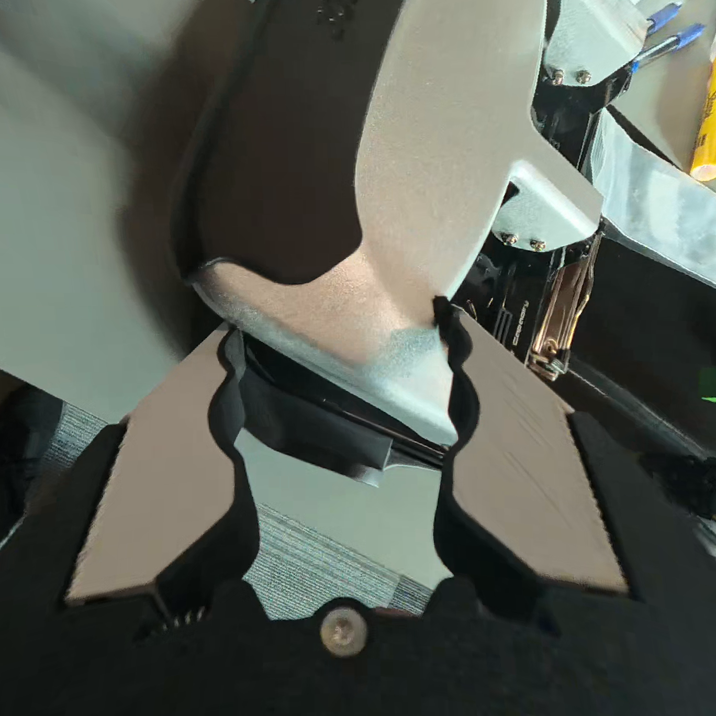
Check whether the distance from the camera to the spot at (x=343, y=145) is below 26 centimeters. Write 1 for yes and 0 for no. 1
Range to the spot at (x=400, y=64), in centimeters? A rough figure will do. 14 centimeters
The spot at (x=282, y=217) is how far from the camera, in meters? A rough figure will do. 0.12 meters
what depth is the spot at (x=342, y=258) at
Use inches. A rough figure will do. 5 inches
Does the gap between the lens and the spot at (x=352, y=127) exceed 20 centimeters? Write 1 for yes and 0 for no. 0
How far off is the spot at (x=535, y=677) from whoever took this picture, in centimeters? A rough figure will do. 5 centimeters
